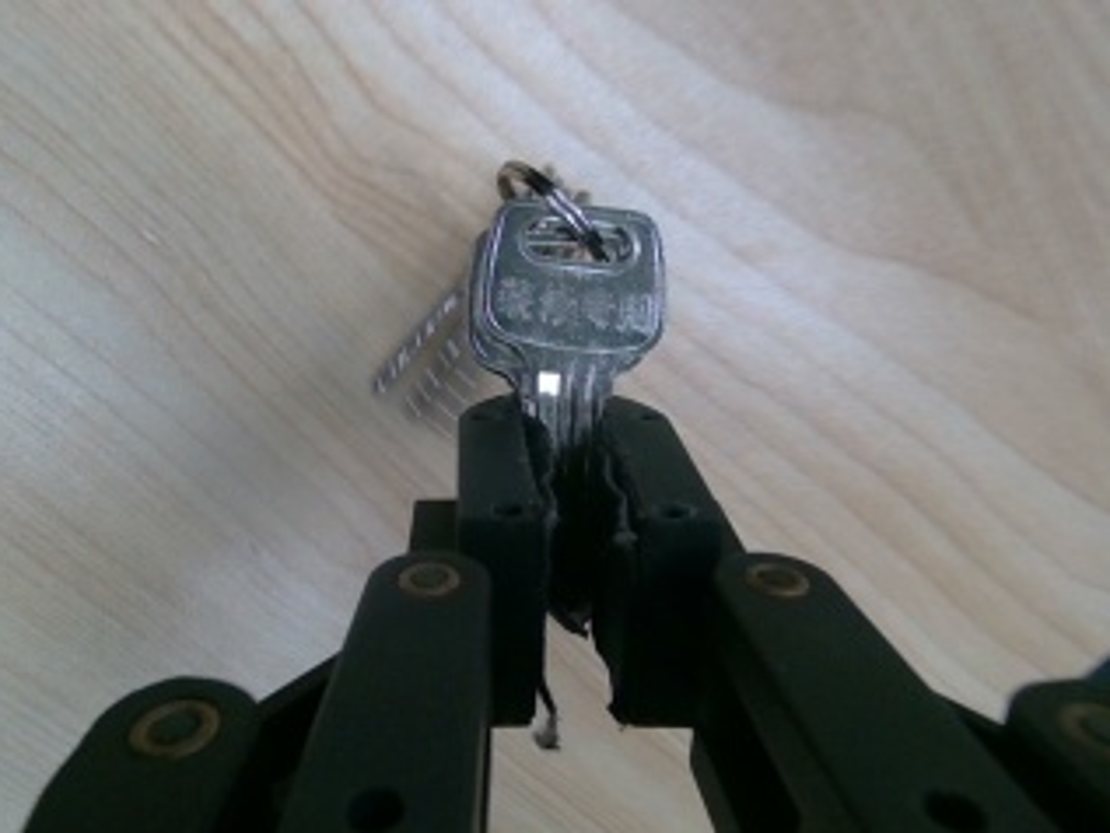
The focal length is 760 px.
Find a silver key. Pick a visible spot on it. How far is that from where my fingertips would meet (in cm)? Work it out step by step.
Where the fingertips would meet: pixel (556, 463), depth: about 11.2 cm
Silver key: pixel (565, 306), depth: about 10.2 cm
Forward = object depth - fingertip depth = 10.2 - 11.2 = -1.0 cm
Right of the fingertips: about 0.0 cm
Down from the fingertips: about -2.2 cm
Total distance = sqrt(forward^2 + right^2 + down^2) = sqrt((-1.0)^2 + 0.0^2 + (-2.2)^2) = 2.4 cm
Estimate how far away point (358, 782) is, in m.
0.049
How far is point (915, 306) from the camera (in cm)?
15.4
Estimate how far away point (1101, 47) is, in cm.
14.2
